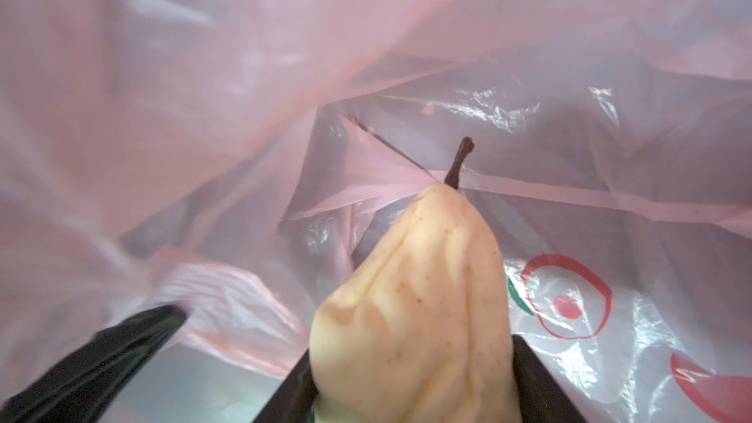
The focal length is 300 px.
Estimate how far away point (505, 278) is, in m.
0.09
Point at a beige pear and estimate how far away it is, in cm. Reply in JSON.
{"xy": [421, 293], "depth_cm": 7.6}
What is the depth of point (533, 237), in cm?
18.9
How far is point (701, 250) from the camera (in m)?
0.16
